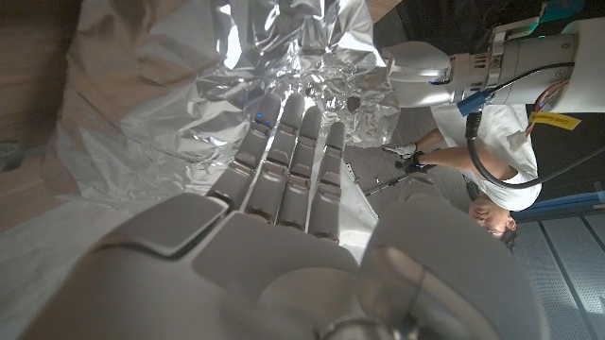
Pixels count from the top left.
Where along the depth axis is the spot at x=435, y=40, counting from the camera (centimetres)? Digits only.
78.8
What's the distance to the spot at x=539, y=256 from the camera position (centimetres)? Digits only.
134.1
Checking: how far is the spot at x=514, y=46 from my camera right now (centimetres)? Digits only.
19.5
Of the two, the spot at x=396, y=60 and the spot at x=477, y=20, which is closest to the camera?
spot at x=396, y=60
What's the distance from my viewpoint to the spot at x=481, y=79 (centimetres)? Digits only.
20.9
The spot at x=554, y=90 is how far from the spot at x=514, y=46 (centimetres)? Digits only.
4.9
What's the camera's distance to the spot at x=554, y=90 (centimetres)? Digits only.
18.7
